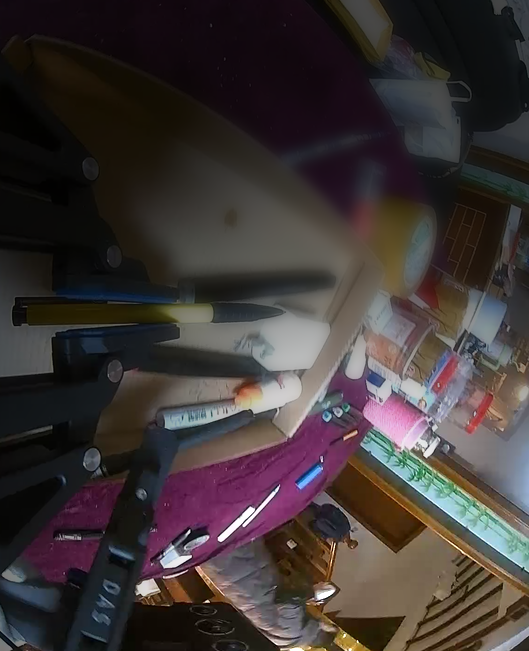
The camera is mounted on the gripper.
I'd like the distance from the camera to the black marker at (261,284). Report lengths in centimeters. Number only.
18.6

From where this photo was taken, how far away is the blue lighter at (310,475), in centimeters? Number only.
56.2

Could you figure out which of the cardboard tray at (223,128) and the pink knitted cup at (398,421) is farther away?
pink knitted cup

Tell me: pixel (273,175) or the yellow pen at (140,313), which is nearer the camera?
yellow pen at (140,313)

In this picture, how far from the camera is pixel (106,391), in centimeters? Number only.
6.8

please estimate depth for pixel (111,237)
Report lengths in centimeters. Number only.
7.1

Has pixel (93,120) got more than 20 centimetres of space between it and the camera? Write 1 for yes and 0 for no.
0

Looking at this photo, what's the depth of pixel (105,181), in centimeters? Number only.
10.4

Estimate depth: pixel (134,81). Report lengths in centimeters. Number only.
6.7

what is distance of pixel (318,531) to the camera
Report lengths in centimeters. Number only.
266.5

